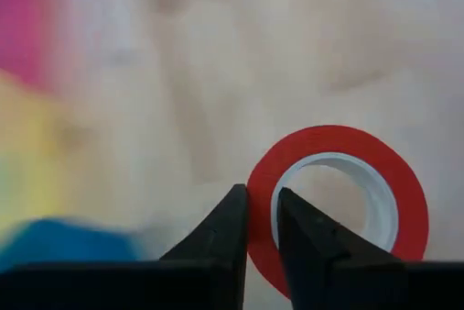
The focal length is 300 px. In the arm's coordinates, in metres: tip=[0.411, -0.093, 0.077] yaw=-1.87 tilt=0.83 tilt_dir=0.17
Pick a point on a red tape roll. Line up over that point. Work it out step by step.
Red tape roll: pixel (341, 138)
Going straight down, the gripper lands at: (262, 200)
Error right in the image ≈ 0.030 m
Error up in the image ≈ 0.020 m
Image right, in the arm's axes = (cos(yaw), sin(yaw)) = (cos(-1.87), sin(-1.87)) = (-0.295, -0.956)
Image up, in the arm's axes = (-sin(yaw), cos(yaw)) = (0.956, -0.295)
Move = error right × image right + error up × image up = 0.030 × (-0.295, -0.956) + 0.020 × (0.956, -0.295) = (0.010, -0.035) m
Target = tip + move = (0.411, -0.093) + (0.010, -0.035) = (0.421, -0.128) m
Length of the move = √(0.010² + (-0.035)²) = 0.036 m
Lined up before moving (within 0.02 m)? 0.036 ≥ 0.02, so no
